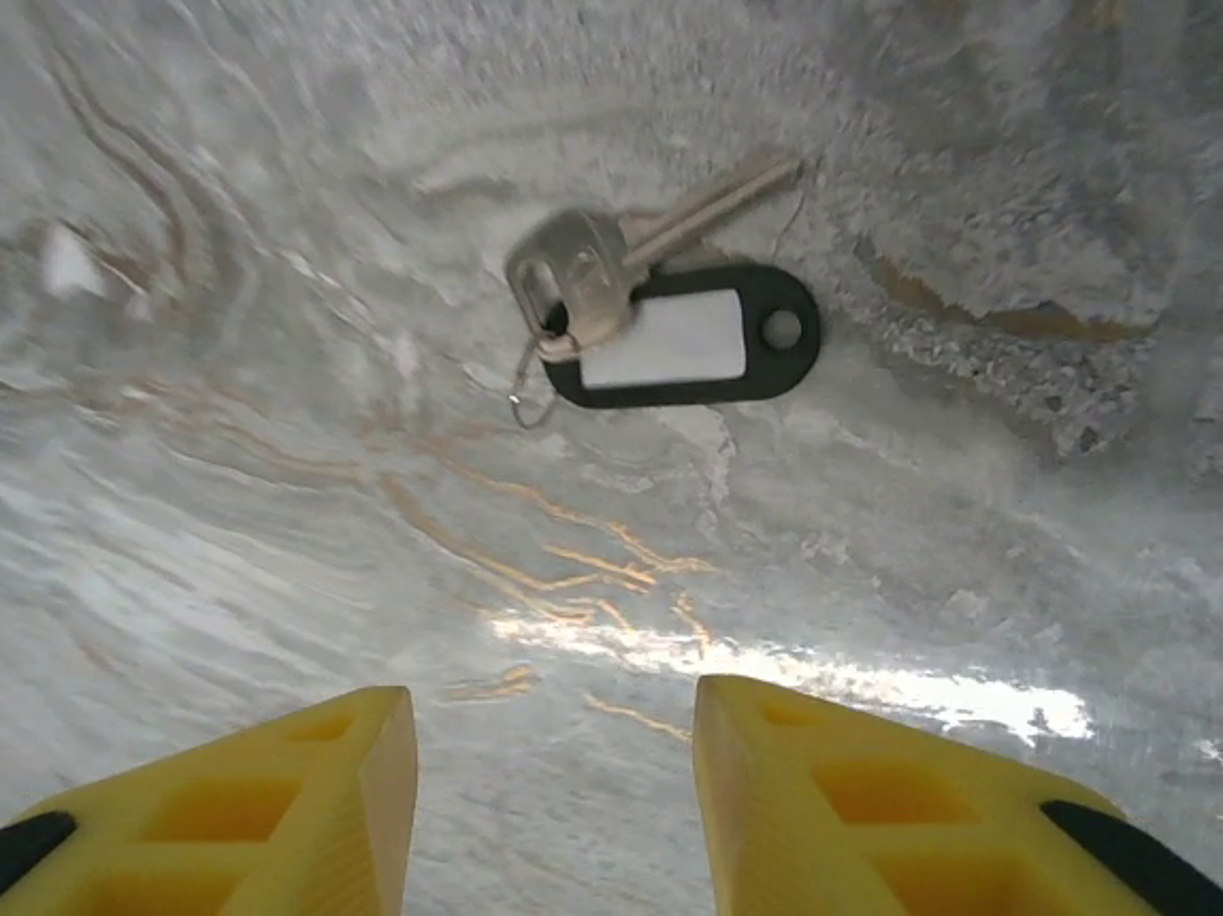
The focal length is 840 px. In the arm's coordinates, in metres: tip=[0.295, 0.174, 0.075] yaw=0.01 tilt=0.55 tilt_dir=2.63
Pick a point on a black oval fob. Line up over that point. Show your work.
Black oval fob: pixel (691, 352)
Going straight down, the gripper lands at: (714, 552)
Error right in the picture ~ -0.004 m
Error up in the picture ~ 0.035 m
Picture right, in the arm's axes = (cos(yaw), sin(yaw)) = (cos(0.01), sin(0.01)) = (1.000, 0.010)
Picture up, in the arm's axes = (-sin(yaw), cos(yaw)) = (-0.010, 1.000)
Move = error right * picture right + error up * picture up = -0.004 * (1.000, 0.010) + 0.035 * (-0.010, 1.000) = (-0.004, 0.035) m
Goal = tip + move = (0.295, 0.174) + (-0.004, 0.035) = (0.291, 0.209) m
Length of the move = sqrt((-0.004)**2 + 0.035**2) = 0.035 m
Lined up already (within 0.02 m)? 0.035 >= 0.02, so no
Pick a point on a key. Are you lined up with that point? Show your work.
Key: pixel (580, 260)
Going straight down, the gripper lands at: (714, 552)
Error right in the picture ~ -0.023 m
Error up in the picture ~ 0.051 m
Picture right, in the arm's axes = (cos(yaw), sin(yaw)) = (cos(0.01), sin(0.01)) = (1.000, 0.010)
Picture up, in the arm's axes = (-sin(yaw), cos(yaw)) = (-0.010, 1.000)
Move = error right * picture right + error up * picture up = -0.023 * (1.000, 0.010) + 0.051 * (-0.010, 1.000) = (-0.024, 0.051) m
Goal = tip + move = (0.295, 0.174) + (-0.024, 0.051) = (0.271, 0.225) m
Length of the move = sqrt((-0.024)**2 + 0.051**2) = 0.056 m
Lined up (within 0.02 m)? 0.056 >= 0.02, so no
